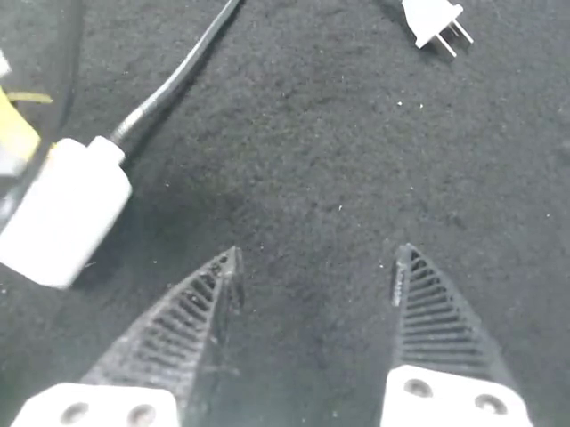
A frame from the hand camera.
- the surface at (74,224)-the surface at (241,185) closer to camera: The surface at (74,224)
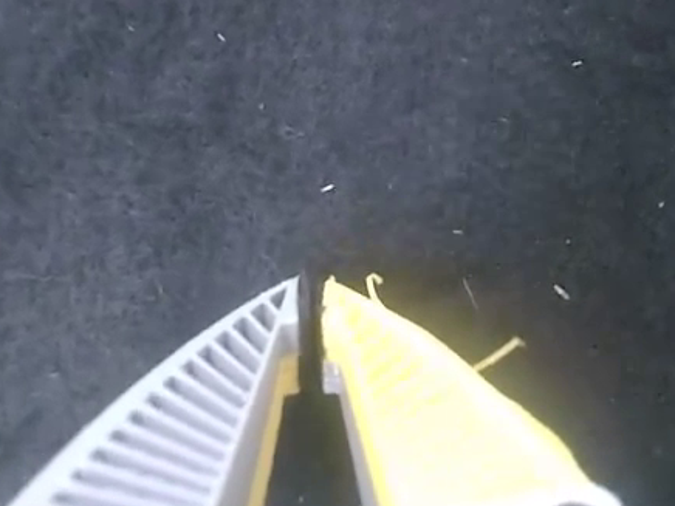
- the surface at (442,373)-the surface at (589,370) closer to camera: The surface at (442,373)
